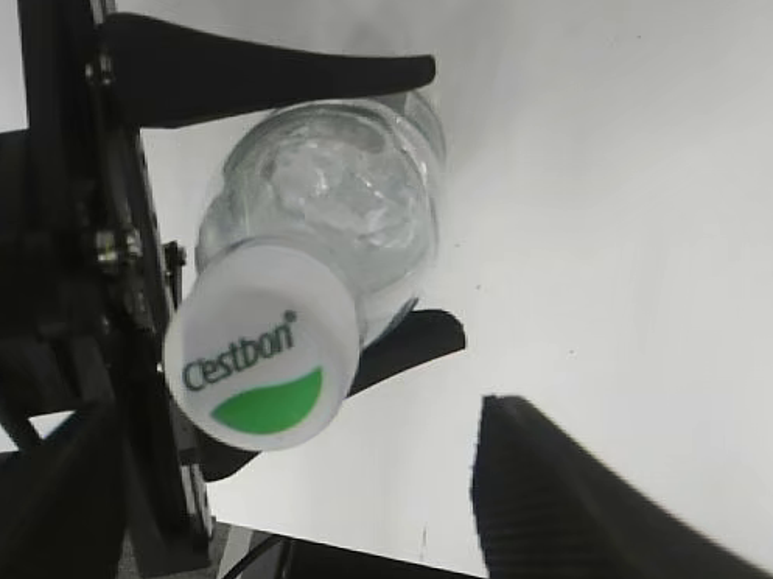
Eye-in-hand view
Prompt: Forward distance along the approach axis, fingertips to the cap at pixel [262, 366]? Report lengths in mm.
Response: Roughly 6 mm ahead of the tips.

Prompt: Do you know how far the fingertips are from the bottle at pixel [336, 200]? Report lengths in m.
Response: The gap is 0.068 m.

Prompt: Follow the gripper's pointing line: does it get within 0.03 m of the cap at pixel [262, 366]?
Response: yes

